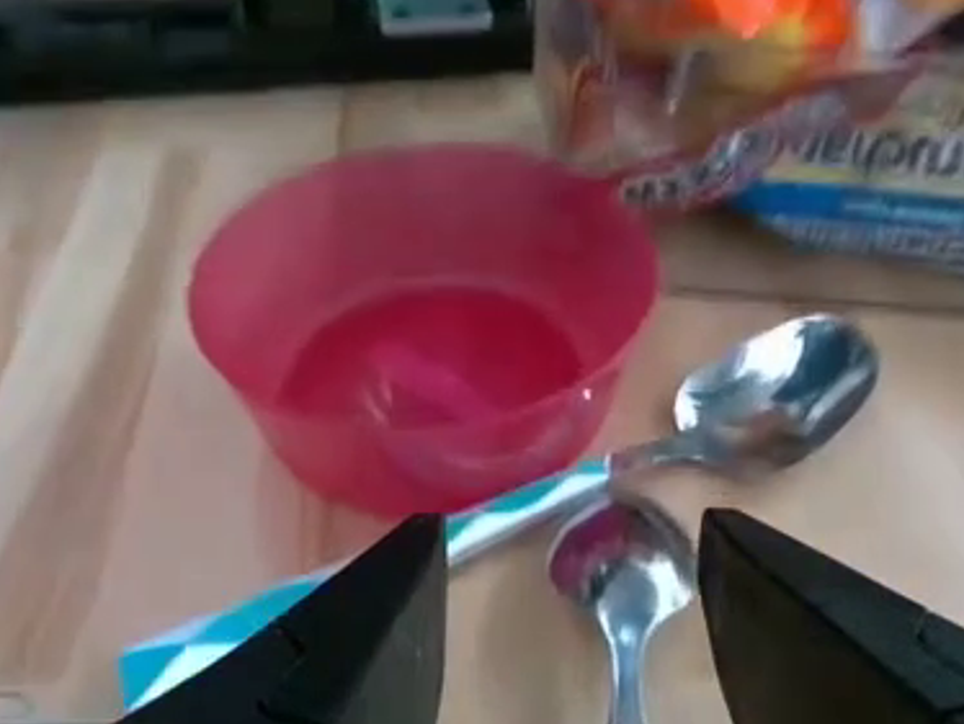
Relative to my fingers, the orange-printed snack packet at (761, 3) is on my right.
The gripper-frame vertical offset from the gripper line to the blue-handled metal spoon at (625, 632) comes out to 2.0 inches down.
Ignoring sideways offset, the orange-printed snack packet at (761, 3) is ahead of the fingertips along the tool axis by 5.4 inches.
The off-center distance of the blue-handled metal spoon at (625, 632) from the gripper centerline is 0.5 inches right.
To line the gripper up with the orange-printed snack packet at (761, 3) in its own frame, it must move 3.1 inches up.
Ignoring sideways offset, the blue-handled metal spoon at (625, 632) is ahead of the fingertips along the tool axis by 2.3 inches.
